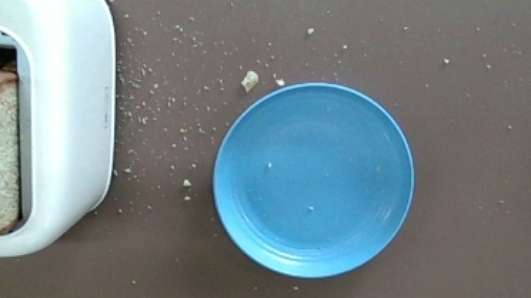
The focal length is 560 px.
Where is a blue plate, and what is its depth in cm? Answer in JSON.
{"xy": [313, 178], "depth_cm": 56.5}
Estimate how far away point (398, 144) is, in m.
0.541
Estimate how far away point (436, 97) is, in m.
0.549
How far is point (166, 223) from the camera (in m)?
0.584
